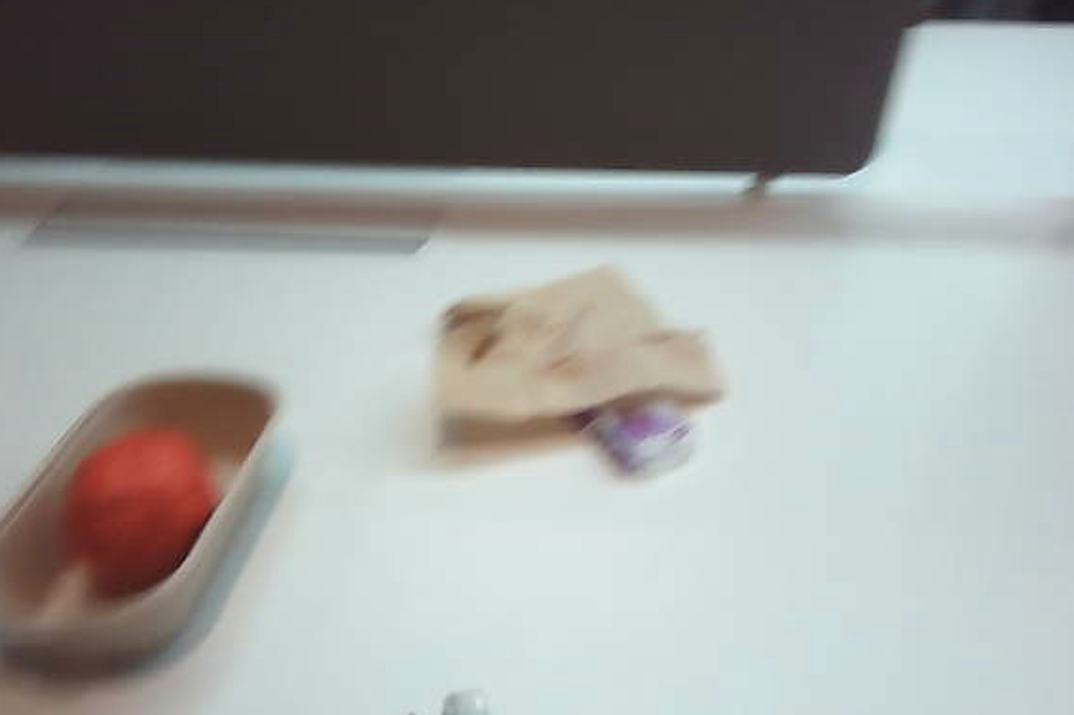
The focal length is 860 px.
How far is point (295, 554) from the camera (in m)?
0.468
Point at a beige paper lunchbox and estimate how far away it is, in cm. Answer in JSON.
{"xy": [27, 613], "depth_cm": 38.1}
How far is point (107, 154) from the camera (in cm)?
88.2
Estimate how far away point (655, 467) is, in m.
0.522
